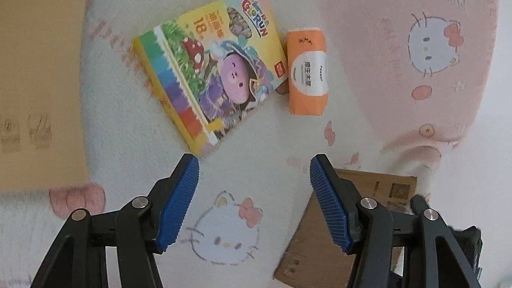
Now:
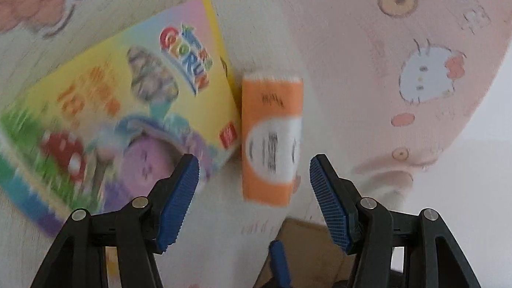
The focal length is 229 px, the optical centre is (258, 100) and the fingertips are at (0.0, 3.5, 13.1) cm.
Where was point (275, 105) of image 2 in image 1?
[306, 43]
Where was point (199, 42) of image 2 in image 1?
[261, 10]
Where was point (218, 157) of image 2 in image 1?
[274, 81]
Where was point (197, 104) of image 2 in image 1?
[261, 43]
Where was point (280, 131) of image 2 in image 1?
[311, 60]
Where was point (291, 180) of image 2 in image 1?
[322, 94]
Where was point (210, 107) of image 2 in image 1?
[268, 47]
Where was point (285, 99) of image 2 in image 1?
[312, 39]
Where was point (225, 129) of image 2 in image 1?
[278, 64]
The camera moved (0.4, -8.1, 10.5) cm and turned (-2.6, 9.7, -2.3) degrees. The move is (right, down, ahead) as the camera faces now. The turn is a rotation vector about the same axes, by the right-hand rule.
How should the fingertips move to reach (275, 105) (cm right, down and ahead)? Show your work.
Match in image 1: (306, 43)
Lens distortion: small
Without the rotation = (306, 43) rotated by (2.6, -9.7, 2.3) degrees = (269, 34)
Disparity in y = 34 − 105 = -71 px
Pixels from centre = 34 − 100 = -66 px
Depth = (focal length × move down − pixels from centre × move ahead) ÷ disparity = (229 × (-8.1) − (-66) × 10.5) ÷ (-71) = (-1854.9 − (-693)) ÷ (-71) = -1161.9 ÷ (-71) = 16.4 cm
Right of the camera = (x − centre x) × depth ÷ focal length = (275 − 258) × 16.4 ÷ 229 = 1.2 cm
Down from the camera = (y − centre y) × depth ÷ focal length = (105 − 100) × 16.4 ÷ 229 = 0.4 cm
Offset = (right, down, depth) − fingertips = (1.2, 0.4, 16.4) − (0.0, 3.5, 13.1) = (1.2, -3.1, 3.3) cm
Between the fingers? no
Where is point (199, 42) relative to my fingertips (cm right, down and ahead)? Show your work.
Match in image 1: (261, 10)
Lens distortion: too large to triangulate
Depth by eye ≈ 14.7 cm
Right of the camera ≈ -3.9 cm
Down from the camera ≈ -3.9 cm
Offset = (right, down, depth) − fingertips = (-3.9, -3.9, 14.7) − (0.0, 3.5, 13.1) = (-3.9, -7.4, 1.6) cm
Between the fingers? no
